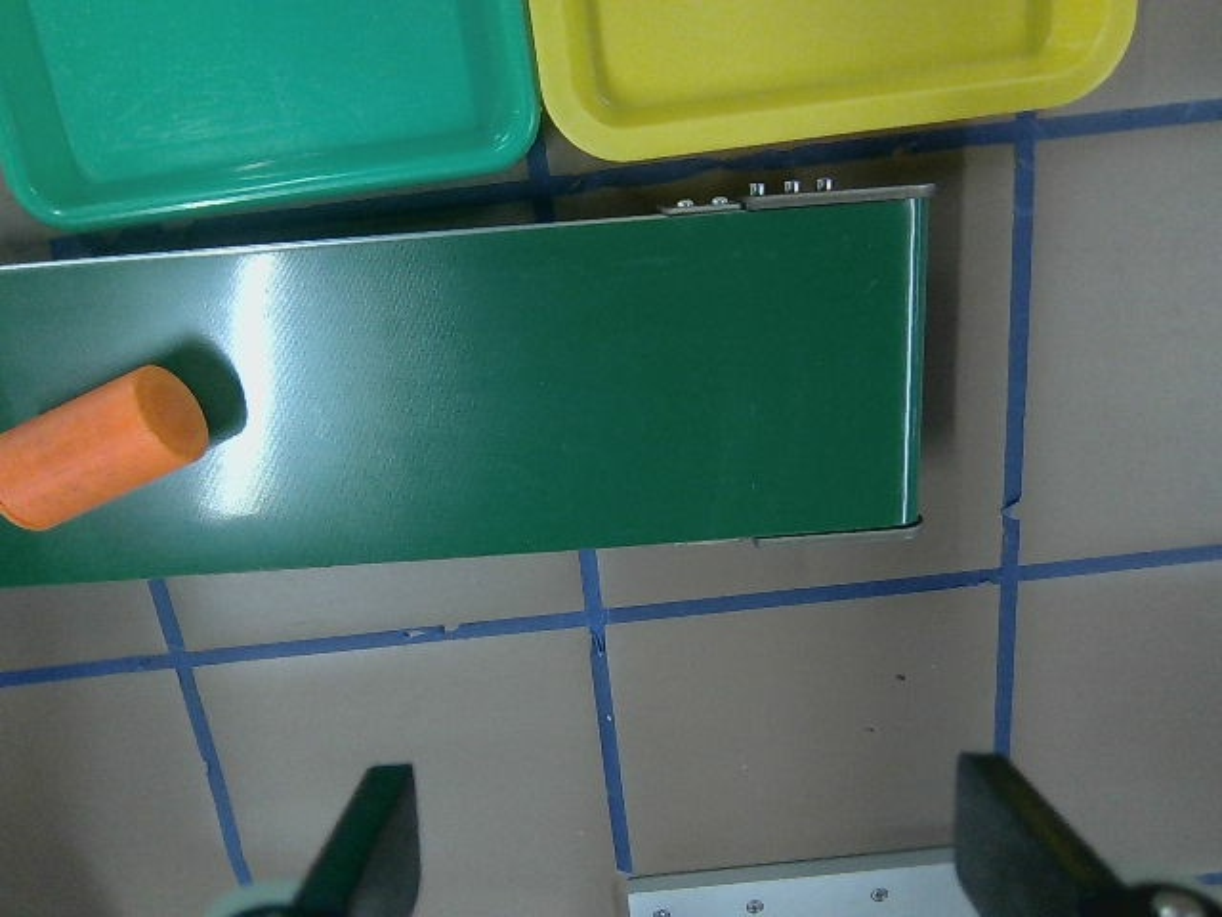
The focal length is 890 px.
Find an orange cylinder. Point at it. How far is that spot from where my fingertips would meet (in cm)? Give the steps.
Where the fingertips would meet: at (680, 778), depth ≈ 16.0 cm
Orange cylinder: at (138, 428), depth ≈ 37.7 cm
Forward = object depth − fingertip depth = 37.7 − 16.0 = 21.7 cm
Right of the fingertips ≈ -21.4 cm
Down from the fingertips ≈ -7.0 cm
Distance = √(forward² + right² + down²) = √(21.7² + (-21.4)² + (-7.0)²) = 31.3 cm
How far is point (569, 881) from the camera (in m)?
0.58
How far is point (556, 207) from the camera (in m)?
0.44
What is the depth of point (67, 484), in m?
0.39
